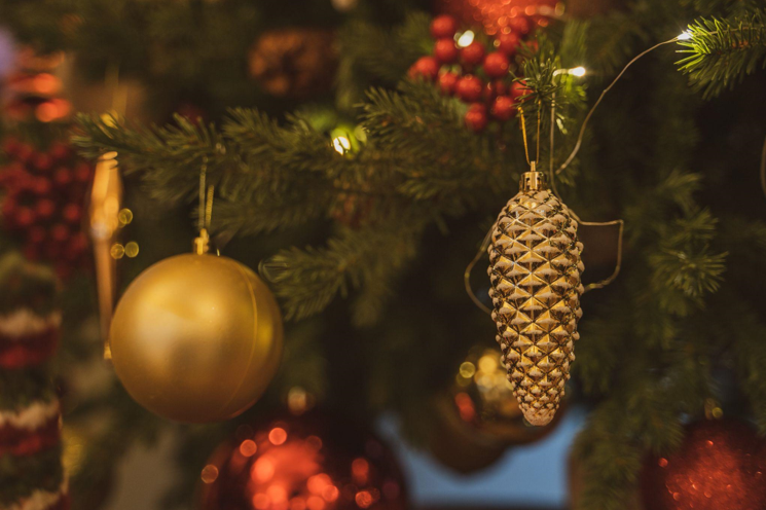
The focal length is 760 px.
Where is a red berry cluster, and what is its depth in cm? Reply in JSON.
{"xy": [475, 72], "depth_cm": 29.9}
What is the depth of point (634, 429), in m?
0.297
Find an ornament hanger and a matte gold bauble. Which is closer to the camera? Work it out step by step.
Ornament hanger: pixel (204, 212), depth ≈ 31.7 cm
Matte gold bauble: pixel (196, 338), depth ≈ 27.3 cm
Comparison: 27.3 < 31.7
Closer: matte gold bauble
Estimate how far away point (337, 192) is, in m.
0.301
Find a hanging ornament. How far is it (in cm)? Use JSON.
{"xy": [537, 294], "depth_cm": 24.7}
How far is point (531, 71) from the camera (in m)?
0.246
